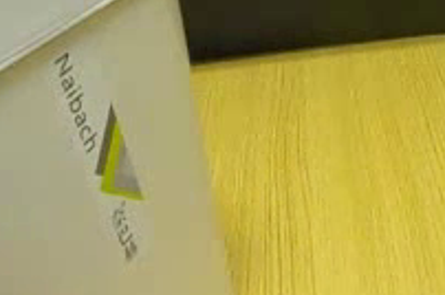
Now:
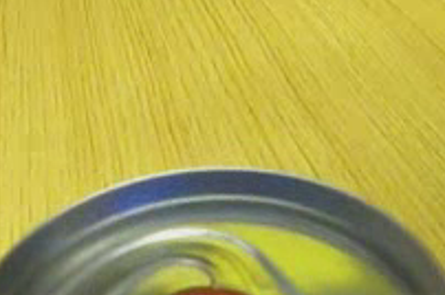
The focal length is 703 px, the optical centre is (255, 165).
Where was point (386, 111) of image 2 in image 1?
out of view
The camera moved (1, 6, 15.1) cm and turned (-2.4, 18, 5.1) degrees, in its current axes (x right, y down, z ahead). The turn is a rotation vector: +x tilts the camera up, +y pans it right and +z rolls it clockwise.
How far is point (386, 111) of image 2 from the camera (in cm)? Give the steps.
In image 1: out of view, so can't triangulate
Depth ≈ 27.3 cm
